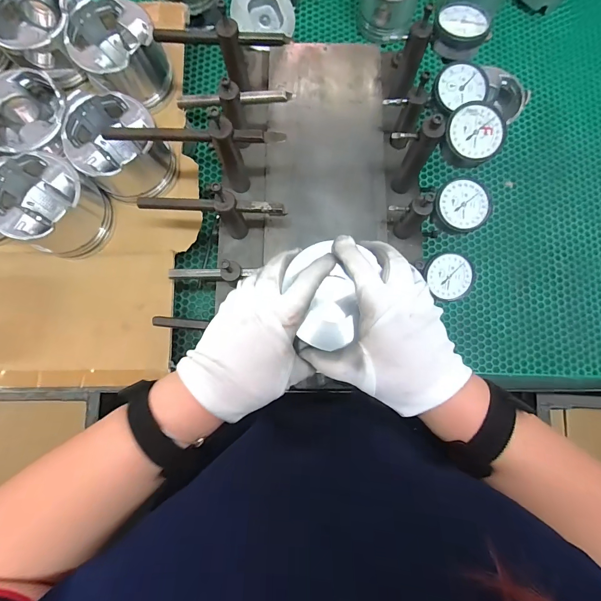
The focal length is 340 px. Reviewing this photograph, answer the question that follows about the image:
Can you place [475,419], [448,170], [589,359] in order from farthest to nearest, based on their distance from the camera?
[589,359]
[448,170]
[475,419]

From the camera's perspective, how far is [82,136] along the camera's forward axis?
15.98 inches

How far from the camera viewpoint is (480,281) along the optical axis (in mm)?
557

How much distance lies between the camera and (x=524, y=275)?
566 millimetres

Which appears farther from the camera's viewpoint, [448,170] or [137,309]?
[137,309]

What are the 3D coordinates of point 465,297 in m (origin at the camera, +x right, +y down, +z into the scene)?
(0.269, -0.005, 0.552)

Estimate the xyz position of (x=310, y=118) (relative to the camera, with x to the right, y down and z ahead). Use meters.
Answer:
(0.013, -0.233, 0.431)

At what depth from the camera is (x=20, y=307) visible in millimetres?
432

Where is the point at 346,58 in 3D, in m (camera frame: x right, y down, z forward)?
(0.062, -0.323, 0.450)

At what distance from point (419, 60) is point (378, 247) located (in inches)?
9.50

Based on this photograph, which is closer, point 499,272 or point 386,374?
point 386,374

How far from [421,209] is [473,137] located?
0.077 metres

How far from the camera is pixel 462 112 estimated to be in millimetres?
316

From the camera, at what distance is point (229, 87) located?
1.147ft

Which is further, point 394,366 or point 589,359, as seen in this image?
point 589,359

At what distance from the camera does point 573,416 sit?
2089 millimetres

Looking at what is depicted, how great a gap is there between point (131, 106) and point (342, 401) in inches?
15.49

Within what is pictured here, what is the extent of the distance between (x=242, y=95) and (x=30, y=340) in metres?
0.392

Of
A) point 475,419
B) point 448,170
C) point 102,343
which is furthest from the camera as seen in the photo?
point 102,343

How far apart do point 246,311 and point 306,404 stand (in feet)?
0.335

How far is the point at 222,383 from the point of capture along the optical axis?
271mm

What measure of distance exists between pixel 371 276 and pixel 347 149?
0.224 m

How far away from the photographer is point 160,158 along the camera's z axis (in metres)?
0.417
